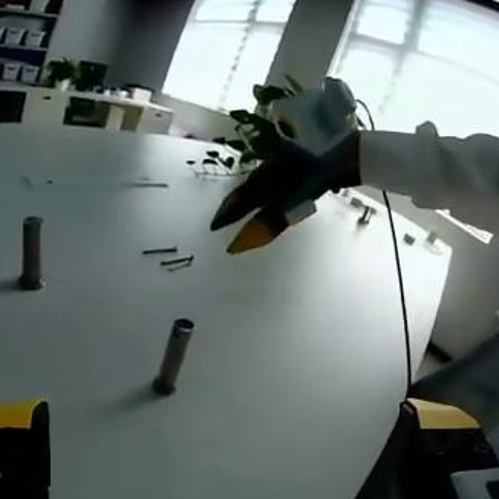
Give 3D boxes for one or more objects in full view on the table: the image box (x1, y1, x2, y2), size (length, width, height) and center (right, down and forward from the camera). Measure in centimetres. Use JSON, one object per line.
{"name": "dark metal cylinder", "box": [153, 318, 194, 395], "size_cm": [1.4, 1.1, 6.2], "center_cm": [-5.2, 7.5, 20.7]}

